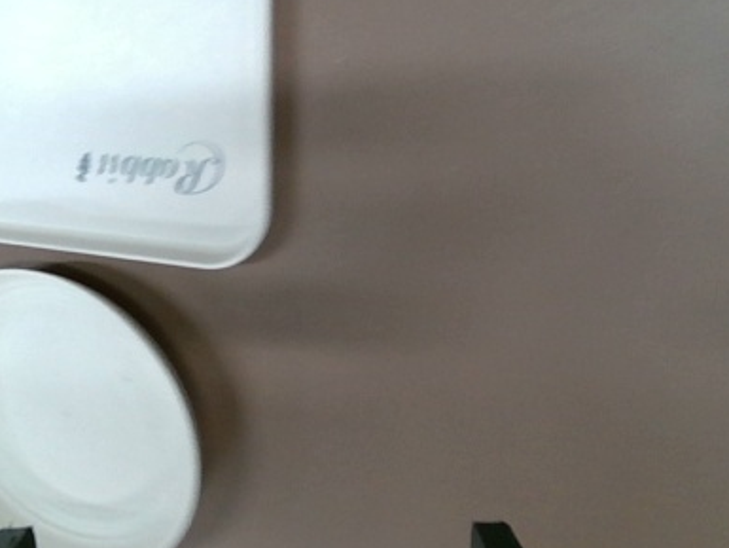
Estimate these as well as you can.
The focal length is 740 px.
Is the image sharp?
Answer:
No, slightly blurry
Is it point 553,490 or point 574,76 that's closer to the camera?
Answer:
It looks like point 574,76 is nearer.
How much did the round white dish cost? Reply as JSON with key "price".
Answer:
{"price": "can't tell from the photo"}
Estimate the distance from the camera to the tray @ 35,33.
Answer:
Maybe 14.6 inches.
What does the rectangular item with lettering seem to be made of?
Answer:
It looks like smooth plastic, though it could be another material.
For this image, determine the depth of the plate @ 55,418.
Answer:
Around 17.4 inches.
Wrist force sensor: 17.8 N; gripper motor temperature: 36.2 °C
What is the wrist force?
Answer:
17.8 N
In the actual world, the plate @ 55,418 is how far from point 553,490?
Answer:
Around 11.6 inches.
